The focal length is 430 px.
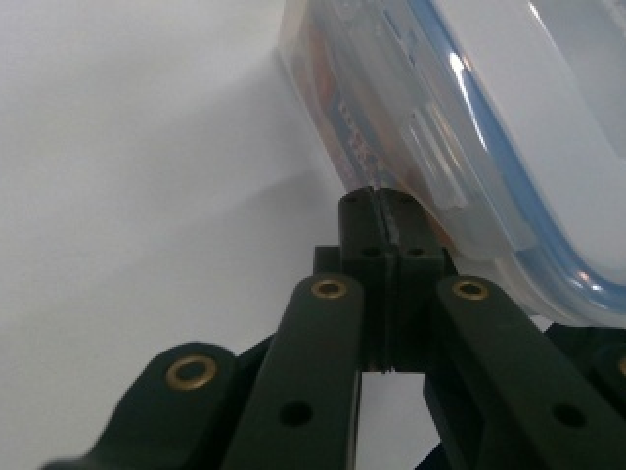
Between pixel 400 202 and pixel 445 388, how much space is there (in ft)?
0.160

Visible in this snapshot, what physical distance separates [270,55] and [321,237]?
0.225 ft

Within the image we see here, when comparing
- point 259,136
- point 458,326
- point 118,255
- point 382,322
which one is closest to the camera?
point 458,326

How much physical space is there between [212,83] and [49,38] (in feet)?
0.151

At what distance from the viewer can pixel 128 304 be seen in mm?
113

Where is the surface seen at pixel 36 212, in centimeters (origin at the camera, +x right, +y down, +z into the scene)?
(-7.0, -0.6, 11.3)

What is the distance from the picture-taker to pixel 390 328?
0.087 metres

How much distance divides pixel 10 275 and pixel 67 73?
2.33 inches

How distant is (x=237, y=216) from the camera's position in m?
0.125

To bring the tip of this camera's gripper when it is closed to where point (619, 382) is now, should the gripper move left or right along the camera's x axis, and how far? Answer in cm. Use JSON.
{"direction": "right", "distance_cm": 2.9}

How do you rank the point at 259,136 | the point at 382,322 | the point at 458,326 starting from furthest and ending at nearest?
the point at 259,136
the point at 382,322
the point at 458,326

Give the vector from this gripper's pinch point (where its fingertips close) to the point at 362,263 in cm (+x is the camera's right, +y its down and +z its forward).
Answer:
(-0.3, 1.0, -2.2)

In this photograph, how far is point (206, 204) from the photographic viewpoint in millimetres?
124

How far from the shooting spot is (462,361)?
6.4cm

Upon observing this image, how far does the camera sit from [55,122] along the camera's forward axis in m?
0.121

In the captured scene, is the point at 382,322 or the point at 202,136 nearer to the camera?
the point at 382,322

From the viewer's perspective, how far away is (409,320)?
8.6cm

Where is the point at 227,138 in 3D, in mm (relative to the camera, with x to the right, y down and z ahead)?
(-26, -30, 132)

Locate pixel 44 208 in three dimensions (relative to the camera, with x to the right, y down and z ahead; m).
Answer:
(-0.068, -0.007, 0.114)

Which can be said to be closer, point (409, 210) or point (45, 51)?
point (409, 210)

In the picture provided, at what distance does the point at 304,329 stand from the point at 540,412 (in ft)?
0.115

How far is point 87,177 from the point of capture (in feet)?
0.389

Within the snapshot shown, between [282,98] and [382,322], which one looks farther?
[282,98]

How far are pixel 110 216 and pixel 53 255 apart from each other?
0.053ft

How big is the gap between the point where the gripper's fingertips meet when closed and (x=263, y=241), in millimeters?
34

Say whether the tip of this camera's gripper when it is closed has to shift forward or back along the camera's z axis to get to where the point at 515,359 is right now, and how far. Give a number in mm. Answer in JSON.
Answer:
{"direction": "back", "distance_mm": 48}

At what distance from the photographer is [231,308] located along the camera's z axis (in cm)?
11.9
